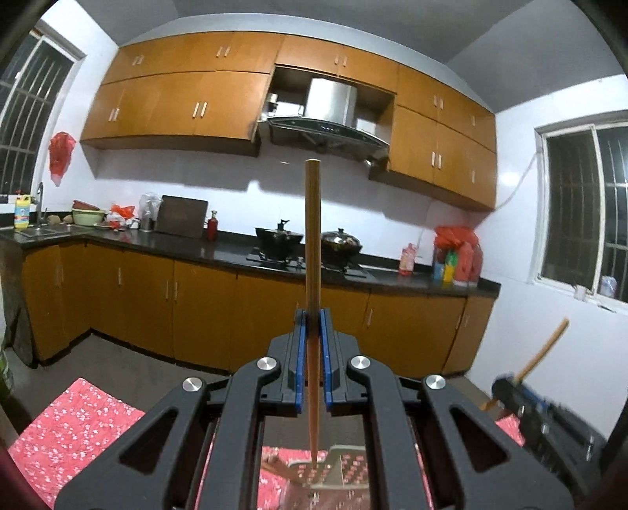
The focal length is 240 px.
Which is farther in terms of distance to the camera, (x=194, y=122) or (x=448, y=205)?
(x=448, y=205)

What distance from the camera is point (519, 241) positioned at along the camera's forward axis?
1.39m

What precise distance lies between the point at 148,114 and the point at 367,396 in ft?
6.46

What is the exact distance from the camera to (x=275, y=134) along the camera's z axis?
1517mm

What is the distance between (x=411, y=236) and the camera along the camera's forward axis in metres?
1.98

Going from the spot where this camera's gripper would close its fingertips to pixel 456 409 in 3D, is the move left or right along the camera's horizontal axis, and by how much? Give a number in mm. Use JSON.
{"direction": "right", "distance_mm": 43}

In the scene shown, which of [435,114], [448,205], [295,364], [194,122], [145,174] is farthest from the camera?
[448,205]

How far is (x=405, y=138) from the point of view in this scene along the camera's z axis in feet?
4.91

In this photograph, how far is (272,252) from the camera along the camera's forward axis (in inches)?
59.38

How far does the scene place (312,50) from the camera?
131.1 cm

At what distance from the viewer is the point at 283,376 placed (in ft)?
0.24

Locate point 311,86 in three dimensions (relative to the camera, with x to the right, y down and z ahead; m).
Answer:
(-0.011, -1.194, 1.419)

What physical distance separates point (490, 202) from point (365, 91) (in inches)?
55.17

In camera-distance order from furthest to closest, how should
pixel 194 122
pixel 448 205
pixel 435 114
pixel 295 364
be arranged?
pixel 448 205
pixel 435 114
pixel 194 122
pixel 295 364

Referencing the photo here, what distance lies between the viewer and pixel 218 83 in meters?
1.26

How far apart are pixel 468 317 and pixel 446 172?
3.676ft

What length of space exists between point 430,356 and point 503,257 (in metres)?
1.01

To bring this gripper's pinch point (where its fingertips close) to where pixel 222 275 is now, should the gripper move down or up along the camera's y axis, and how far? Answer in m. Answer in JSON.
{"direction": "down", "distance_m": 0.080}

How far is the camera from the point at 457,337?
1532 millimetres

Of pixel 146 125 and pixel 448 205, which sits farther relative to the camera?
pixel 448 205

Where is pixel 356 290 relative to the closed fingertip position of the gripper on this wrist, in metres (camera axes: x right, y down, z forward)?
(0.250, 0.172, 1.236)

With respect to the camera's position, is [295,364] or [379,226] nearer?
[295,364]

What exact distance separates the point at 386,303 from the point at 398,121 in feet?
4.13

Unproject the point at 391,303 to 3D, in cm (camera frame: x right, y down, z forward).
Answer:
(47.8, 29.5, 141.0)

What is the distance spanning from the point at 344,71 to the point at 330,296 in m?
1.57

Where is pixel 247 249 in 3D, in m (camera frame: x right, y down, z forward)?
(-0.460, -0.038, 1.642)

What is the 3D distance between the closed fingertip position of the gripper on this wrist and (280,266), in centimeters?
123.3
